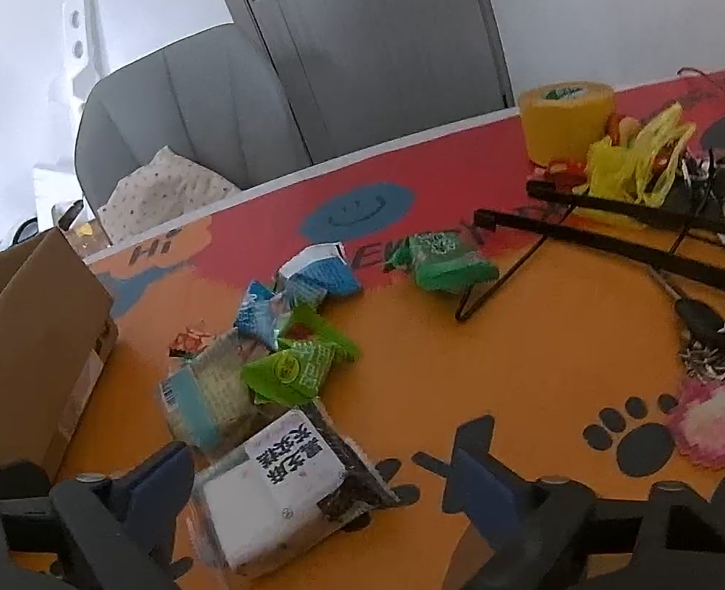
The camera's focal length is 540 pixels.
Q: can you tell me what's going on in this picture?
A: a gripper is reaching over a colourful table with wrapped snacks, a cardboard box, a roll of yellow tape and some other clutter on it.
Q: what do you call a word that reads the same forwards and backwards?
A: a palindrome
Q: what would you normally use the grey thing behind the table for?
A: sitting on
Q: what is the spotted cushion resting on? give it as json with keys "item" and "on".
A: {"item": "spotted cushion", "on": "grey chair"}
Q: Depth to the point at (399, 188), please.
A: Roughly 0.449 m.
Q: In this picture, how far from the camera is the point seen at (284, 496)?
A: I'd say 0.202 m.
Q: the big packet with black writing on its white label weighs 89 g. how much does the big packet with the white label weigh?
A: it weighs 89 g.
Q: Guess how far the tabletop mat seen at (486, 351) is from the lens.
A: The tabletop mat seen at (486, 351) sits about 0.267 m away.
